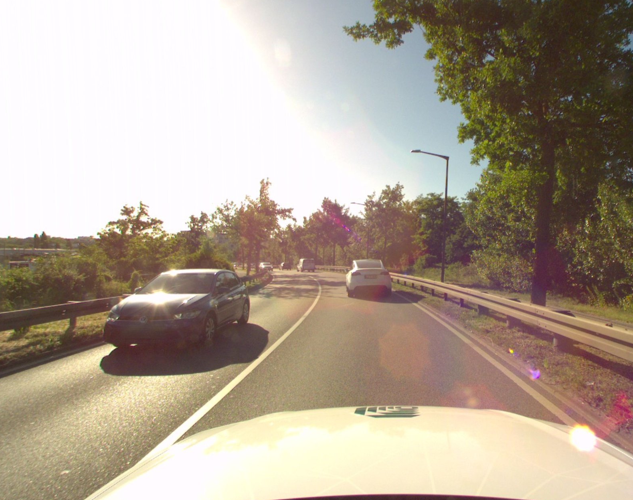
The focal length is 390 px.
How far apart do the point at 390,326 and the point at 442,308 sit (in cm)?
273

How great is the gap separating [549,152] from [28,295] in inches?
603

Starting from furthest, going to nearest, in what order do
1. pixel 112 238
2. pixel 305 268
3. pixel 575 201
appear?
1. pixel 305 268
2. pixel 112 238
3. pixel 575 201

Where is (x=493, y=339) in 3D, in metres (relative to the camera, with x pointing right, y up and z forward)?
(3.12, -1.55, 6.38)

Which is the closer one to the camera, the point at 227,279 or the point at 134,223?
the point at 227,279

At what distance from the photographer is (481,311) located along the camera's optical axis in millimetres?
9298

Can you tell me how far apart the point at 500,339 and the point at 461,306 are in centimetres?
510

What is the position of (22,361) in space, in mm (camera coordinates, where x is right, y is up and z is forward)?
(-4442, -1721, 6846)

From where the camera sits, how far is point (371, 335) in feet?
25.2

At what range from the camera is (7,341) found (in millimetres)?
7432

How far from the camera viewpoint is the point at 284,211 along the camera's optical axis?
134 ft

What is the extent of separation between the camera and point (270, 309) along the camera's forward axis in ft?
43.5

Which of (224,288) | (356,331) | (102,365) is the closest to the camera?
(102,365)

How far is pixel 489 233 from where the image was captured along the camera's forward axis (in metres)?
18.6

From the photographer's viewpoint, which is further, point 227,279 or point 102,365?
point 227,279

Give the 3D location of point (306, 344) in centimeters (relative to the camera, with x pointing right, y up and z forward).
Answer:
(-13, -170, 719)

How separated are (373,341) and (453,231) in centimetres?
4949

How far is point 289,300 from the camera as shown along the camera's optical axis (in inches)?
634

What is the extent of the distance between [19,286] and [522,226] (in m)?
18.7

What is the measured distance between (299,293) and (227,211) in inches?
482

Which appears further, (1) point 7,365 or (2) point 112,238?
(2) point 112,238

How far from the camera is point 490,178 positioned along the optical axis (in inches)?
721

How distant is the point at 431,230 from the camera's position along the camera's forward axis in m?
52.8
